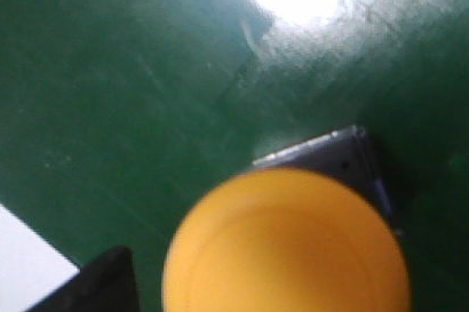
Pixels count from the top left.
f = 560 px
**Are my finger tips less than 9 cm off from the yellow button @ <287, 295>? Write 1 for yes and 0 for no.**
1

